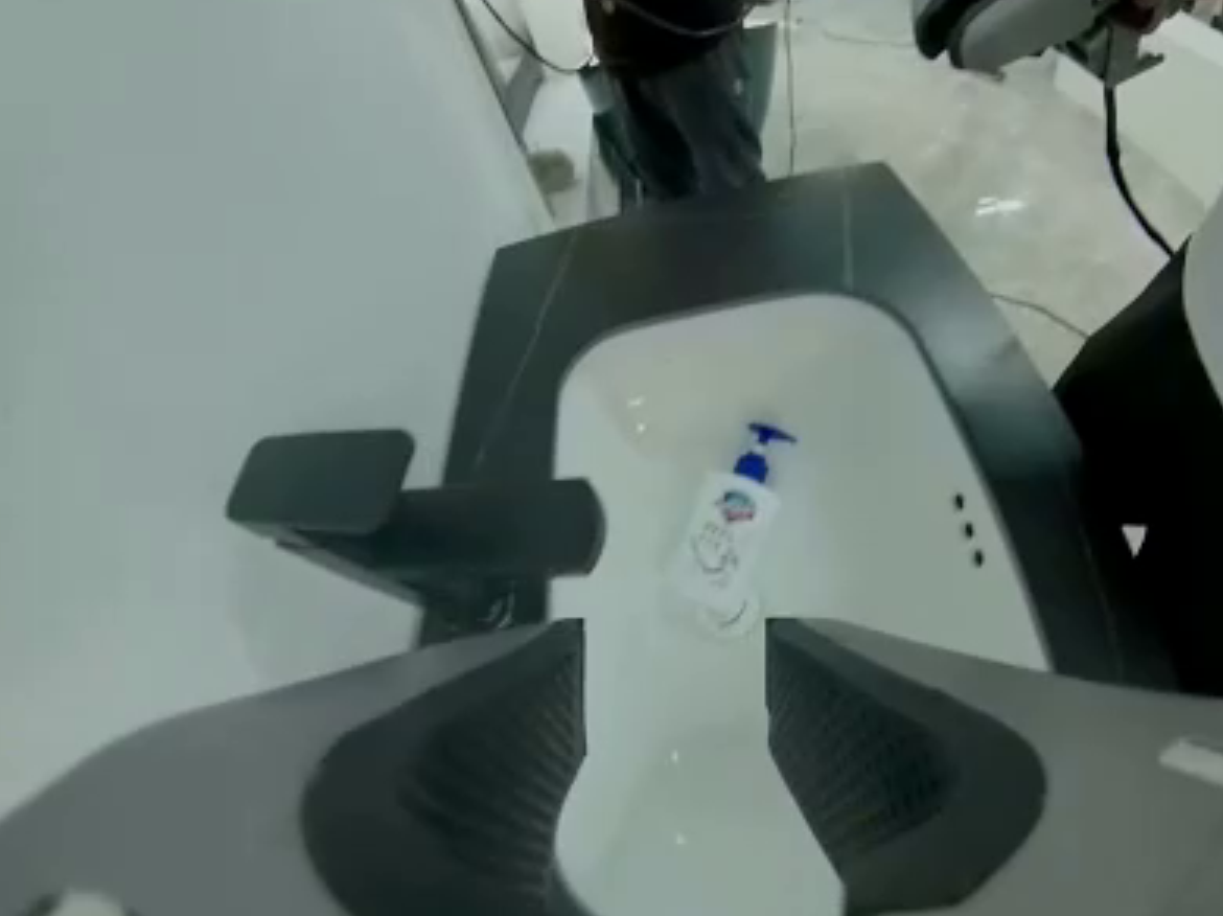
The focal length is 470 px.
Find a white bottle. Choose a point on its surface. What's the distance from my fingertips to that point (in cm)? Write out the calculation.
Where the fingertips would meet: at (715, 617), depth ≈ 11.0 cm
White bottle: at (735, 506), depth ≈ 39.9 cm
Forward = object depth - fingertip depth = 39.9 - 11.0 = 28.9 cm
Right of the fingertips ≈ 3.7 cm
Down from the fingertips ≈ 3.9 cm
Total distance = sqrt(forward^2 + right^2 + down^2) = sqrt(28.9^2 + 3.7^2 + 3.9^2) = 29.4 cm
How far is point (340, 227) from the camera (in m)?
0.284
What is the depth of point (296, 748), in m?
0.042
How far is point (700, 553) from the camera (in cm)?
38.9
